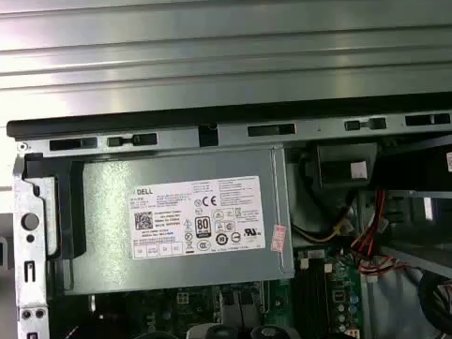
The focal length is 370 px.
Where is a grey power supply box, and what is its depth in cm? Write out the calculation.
Pixel: (189, 219)
Edge pixels: (86, 227), (288, 211)
Size in pixels = √((288 − 86)² + (227 − 211)²) = 203 px
Real size ≈ 11.8 cm
Distance = focal length × real size ÷ size in pixels = 370 × 11.8 ÷ 203 = 21.5 cm
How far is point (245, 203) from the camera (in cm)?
21.7
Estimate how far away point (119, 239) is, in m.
0.215
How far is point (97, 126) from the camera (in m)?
0.208
